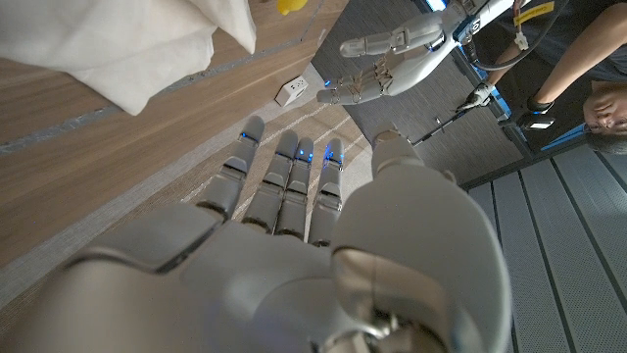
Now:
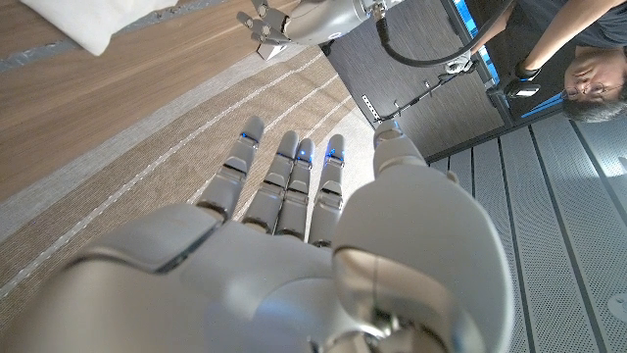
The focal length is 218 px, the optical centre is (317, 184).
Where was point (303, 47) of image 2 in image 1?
[316, 93]
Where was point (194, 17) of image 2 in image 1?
[221, 77]
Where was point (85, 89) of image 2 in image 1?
[122, 143]
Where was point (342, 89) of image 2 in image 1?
[354, 129]
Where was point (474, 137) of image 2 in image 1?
[493, 171]
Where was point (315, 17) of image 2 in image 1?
moved
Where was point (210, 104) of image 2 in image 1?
[230, 148]
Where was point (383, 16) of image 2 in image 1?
moved
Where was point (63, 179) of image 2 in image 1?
[92, 224]
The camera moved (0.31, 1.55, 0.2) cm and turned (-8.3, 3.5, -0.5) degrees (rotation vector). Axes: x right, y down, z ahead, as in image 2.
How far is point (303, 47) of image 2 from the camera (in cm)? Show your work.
Match in image 1: (316, 93)
Lens distortion: small, but non-square pixels can throw off triangulation
Depth ~ 97.4 cm
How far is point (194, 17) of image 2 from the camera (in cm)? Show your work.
Match in image 1: (221, 77)
Lens distortion: small, but non-square pixels can throw off triangulation
Depth ~ 40.1 cm
